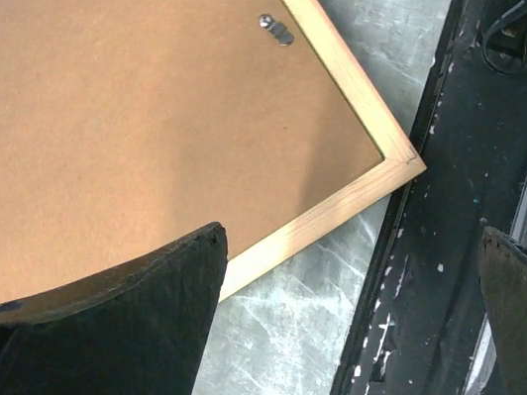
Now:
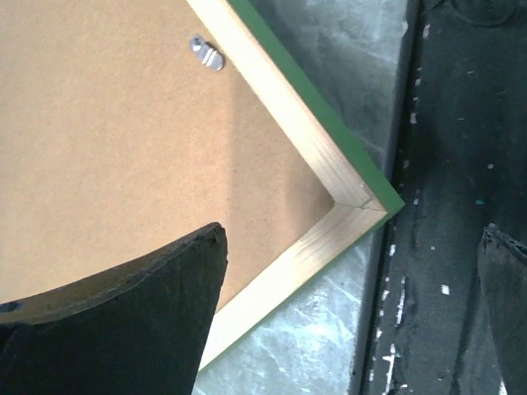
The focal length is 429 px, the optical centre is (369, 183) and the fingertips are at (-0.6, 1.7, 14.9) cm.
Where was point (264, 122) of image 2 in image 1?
[324, 92]
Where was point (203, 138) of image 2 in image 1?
[256, 96]
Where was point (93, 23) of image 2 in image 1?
out of view
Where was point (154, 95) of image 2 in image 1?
[207, 53]
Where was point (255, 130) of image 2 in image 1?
[312, 97]
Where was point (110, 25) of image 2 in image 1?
out of view
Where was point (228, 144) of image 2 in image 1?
[282, 105]
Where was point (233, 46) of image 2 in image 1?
[310, 27]
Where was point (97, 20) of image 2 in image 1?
out of view
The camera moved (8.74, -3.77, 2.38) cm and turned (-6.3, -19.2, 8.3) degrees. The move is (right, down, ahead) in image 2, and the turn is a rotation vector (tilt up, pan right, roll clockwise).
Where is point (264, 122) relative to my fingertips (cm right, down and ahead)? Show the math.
Match in image 1: (324, 92)
Lens distortion: small
With the camera's turn undone = (324, 92) rotated by (6.3, 19.2, -8.3) degrees = (453, 36)
Parallax in x = 453 - 264 = 189 px
Pixels from centre = 453 - 369 = 84 px
Depth = (focal length * move right - pixels from centre * move ahead) / parallax = (429 * 8.74 - 84 * 2.38) / 189 = (3749.46 - 199.92) / 189 = 3549.54 / 189 = 18.8 cm
Right of the camera = (x - centre x) * depth / focal length = (264 - 369) * 18.8 / 429 = -4.6 cm
Down from the camera = (y - centre y) * depth / focal length = (122 - 183) * 18.8 / 429 = -2.7 cm
Offset = (right, down, depth) - fingertips = (-4.6, -2.7, 18.8) - (-0.6, 1.7, 14.9) = (-4.0, -4.4, 3.9) cm
Between the fingers? no
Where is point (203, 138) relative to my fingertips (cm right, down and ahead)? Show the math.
Match in image 1: (256, 96)
Lens distortion: small
With the camera's turn undone = (256, 96) rotated by (6.3, 19.2, -8.3) degrees = (386, 56)
Parallax in x = 386 - 203 = 183 px
Pixels from centre = 386 - 369 = 17 px
Depth = (focal length * move right - pixels from centre * move ahead) / parallax = (429 * 8.74 - 17 * 2.38) / 183 = (3749.46 - 40.46) / 183 = 3709 / 183 = 20.3 cm
Right of the camera = (x - centre x) * depth / focal length = (203 - 369) * 20.3 / 429 = -7.9 cm
Down from the camera = (y - centre y) * depth / focal length = (138 - 183) * 20.3 / 429 = -2.1 cm
Offset = (right, down, depth) - fingertips = (-7.9, -2.1, 20.3) - (-0.6, 1.7, 14.9) = (-7.3, -3.8, 5.4) cm
Between the fingers? no
